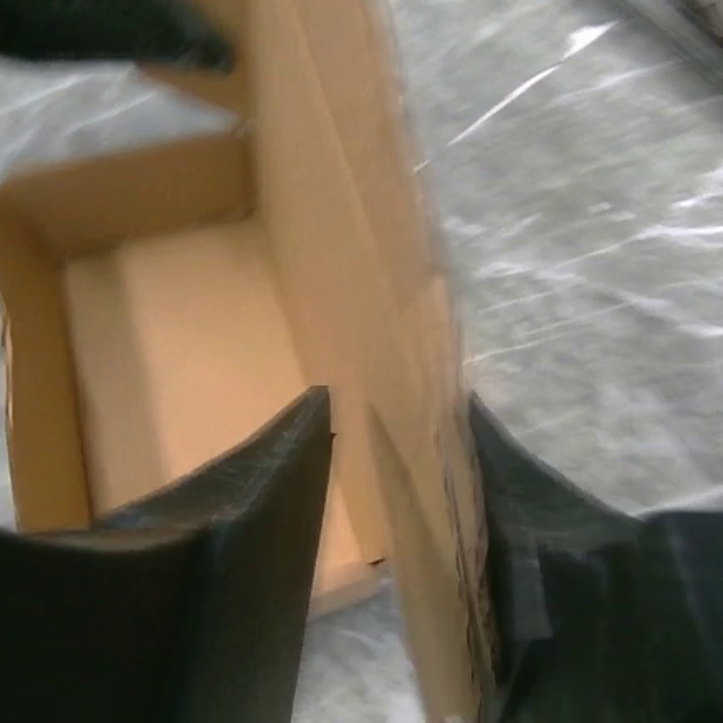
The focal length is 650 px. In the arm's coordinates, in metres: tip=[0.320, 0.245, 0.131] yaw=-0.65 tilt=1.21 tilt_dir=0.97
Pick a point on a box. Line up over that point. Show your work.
Box: pixel (184, 283)
Where the gripper would land: (443, 464)
Gap right in the image ≈ -0.117 m
Gap up in the image ≈ 0.082 m
Image right, in the arm's axes = (cos(yaw), sin(yaw)) = (cos(-0.65), sin(-0.65)) = (0.796, -0.605)
Image up, in the arm's axes = (-sin(yaw), cos(yaw)) = (0.605, 0.796)
Move = gap right × image right + gap up × image up = -0.117 × (0.796, -0.605) + 0.082 × (0.605, 0.796) = (-0.044, 0.136) m
Target = tip + move = (0.320, 0.245) + (-0.044, 0.136) = (0.276, 0.381) m
Length of the move = √((-0.044)² + 0.136²) = 0.143 m
Lined up before the move (within 0.02 m)? 0.143 ≥ 0.02, so no
